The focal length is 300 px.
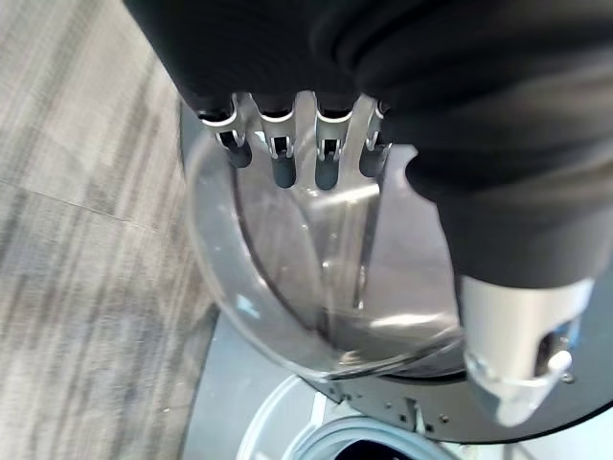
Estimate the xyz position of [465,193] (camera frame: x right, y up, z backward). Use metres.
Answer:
(0.031, 0.011, -0.062)

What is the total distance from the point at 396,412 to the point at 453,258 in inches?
11.15

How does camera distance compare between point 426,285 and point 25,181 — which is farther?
point 25,181

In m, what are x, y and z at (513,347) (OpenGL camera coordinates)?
(0.053, -0.027, -0.079)

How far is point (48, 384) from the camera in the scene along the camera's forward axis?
0.406m

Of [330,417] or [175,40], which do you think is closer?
[175,40]

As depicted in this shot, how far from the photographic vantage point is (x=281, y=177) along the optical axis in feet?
0.524

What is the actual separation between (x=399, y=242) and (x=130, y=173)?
0.447 m

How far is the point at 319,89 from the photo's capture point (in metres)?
0.076

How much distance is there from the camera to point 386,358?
0.257 meters

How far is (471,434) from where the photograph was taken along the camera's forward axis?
0.837ft

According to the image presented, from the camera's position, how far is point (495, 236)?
0.209 feet

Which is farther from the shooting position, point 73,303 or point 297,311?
point 73,303

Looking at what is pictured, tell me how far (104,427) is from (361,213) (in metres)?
0.506

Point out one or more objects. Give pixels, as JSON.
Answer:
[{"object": "glass", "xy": [316, 278]}]

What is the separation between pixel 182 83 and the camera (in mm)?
82

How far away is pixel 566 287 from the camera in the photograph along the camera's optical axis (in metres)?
0.067

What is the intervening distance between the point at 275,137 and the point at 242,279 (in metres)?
0.197
